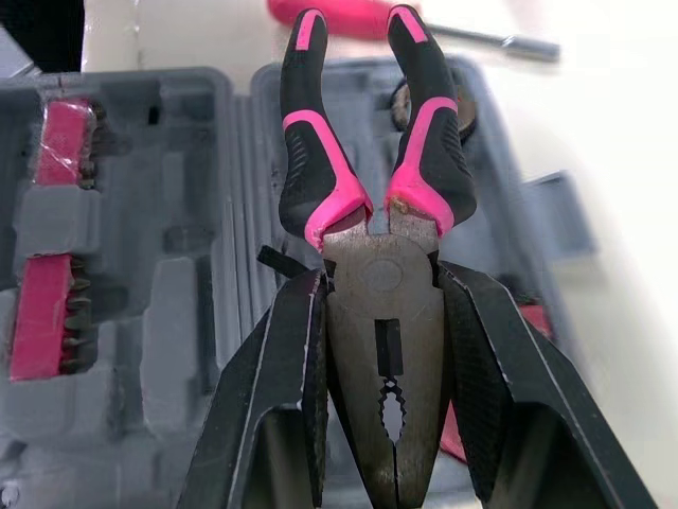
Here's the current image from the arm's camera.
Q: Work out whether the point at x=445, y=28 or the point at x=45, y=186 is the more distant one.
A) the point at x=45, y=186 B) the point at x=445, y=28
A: B) the point at x=445, y=28
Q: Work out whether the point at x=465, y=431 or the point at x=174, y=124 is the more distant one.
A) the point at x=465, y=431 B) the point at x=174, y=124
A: B) the point at x=174, y=124
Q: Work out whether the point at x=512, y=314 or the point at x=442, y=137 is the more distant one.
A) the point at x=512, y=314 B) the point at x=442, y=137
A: B) the point at x=442, y=137
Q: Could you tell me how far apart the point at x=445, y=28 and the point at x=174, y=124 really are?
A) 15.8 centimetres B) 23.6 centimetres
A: A) 15.8 centimetres
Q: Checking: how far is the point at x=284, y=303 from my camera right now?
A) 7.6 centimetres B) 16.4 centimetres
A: A) 7.6 centimetres
